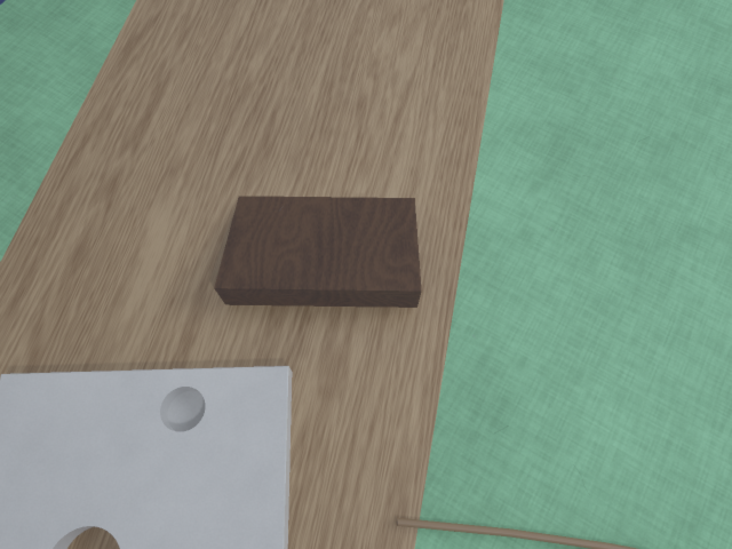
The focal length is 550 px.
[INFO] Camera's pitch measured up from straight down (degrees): 23
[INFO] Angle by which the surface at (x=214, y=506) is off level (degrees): 0
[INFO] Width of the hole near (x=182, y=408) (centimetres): 2.0
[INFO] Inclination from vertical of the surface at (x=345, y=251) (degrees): 70
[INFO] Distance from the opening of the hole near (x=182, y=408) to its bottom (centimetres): 1.0
